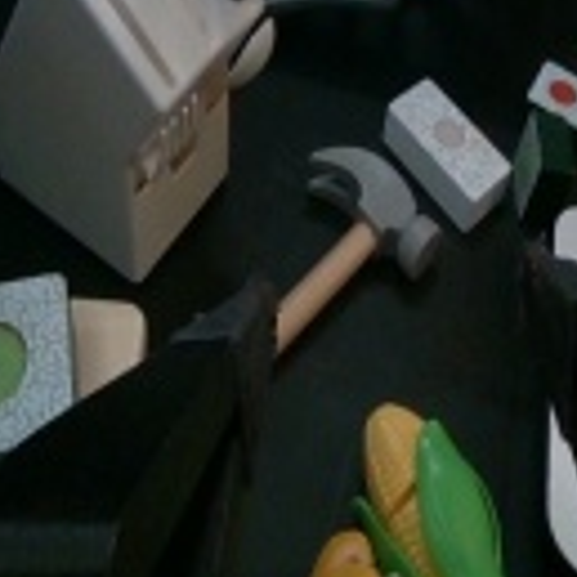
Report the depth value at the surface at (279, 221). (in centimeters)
around 40.6 centimeters
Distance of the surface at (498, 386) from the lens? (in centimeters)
around 36.4 centimeters
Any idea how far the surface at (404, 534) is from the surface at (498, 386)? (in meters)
around 0.106 meters
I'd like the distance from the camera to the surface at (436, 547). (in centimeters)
around 27.7 centimeters
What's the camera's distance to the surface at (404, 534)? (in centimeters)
around 28.6 centimeters
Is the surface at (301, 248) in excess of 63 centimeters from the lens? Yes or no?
no
